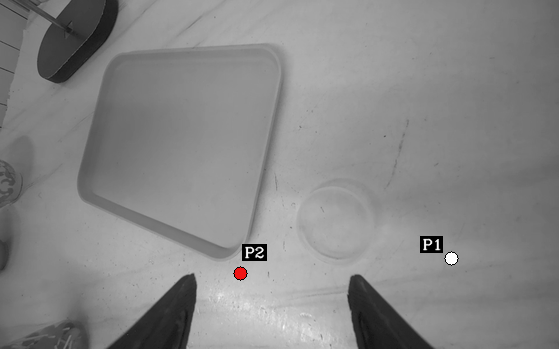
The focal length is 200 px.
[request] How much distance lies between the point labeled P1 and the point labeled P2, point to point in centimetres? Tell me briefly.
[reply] 18.4 centimetres or so.
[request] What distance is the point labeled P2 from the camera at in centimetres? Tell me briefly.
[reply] Somewhere near 20.8 centimetres.
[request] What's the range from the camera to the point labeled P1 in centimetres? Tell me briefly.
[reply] I'd say 14.9 centimetres.
